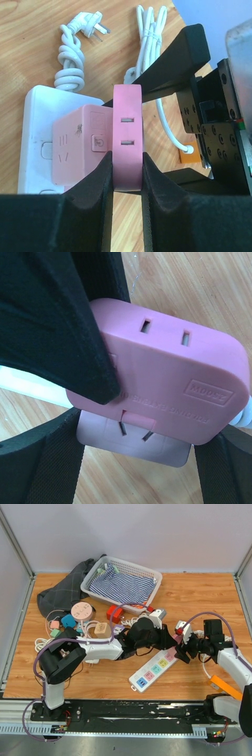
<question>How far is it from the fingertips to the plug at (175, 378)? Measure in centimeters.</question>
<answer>Approx. 8.3 centimeters</answer>
